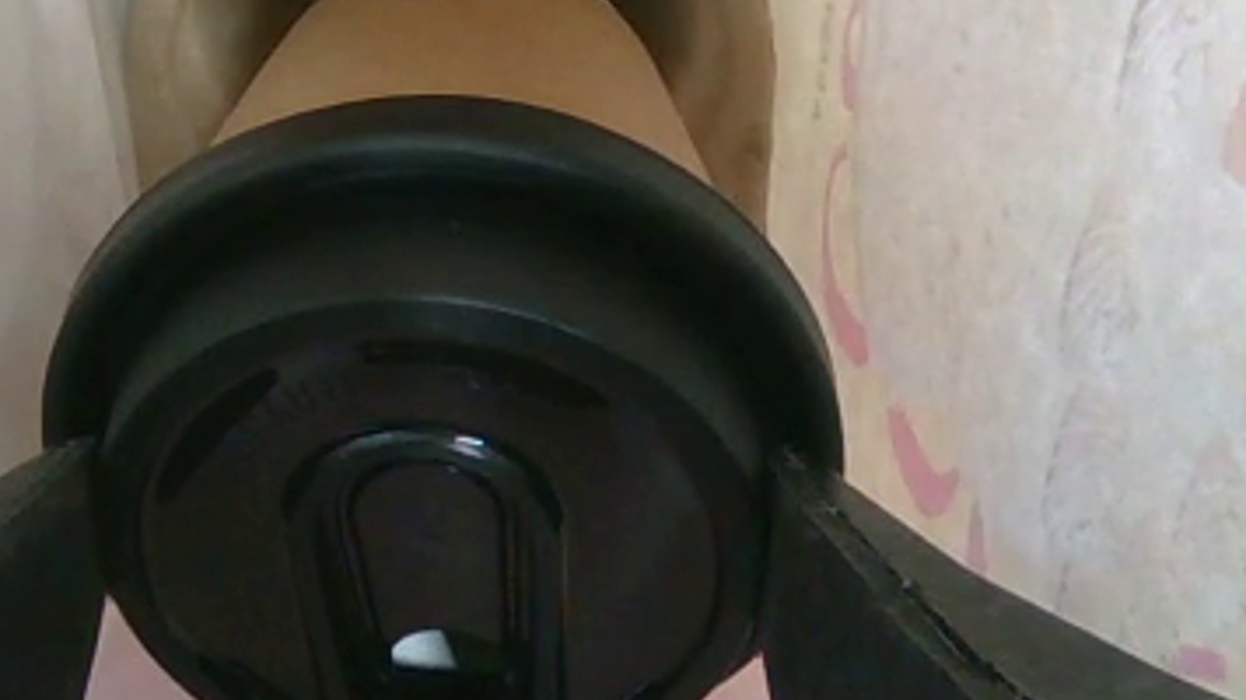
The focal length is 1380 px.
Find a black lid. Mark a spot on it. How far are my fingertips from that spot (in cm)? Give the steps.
Where the fingertips would meet: pixel (425, 482), depth ≈ 14.9 cm
Black lid: pixel (435, 379), depth ≈ 13.1 cm
Ahead = object depth - fingertip depth = 13.1 - 14.9 = -1.8 cm
Right of the fingertips ≈ 0.2 cm
Down from the fingertips ≈ -1.2 cm
Total distance = √(ahead² + right² + down²) = √((-1.8)² + 0.2² + (-1.2)²) = 2.2 cm
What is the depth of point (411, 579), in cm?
14.6
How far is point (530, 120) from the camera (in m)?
0.133
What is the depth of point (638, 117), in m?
0.159
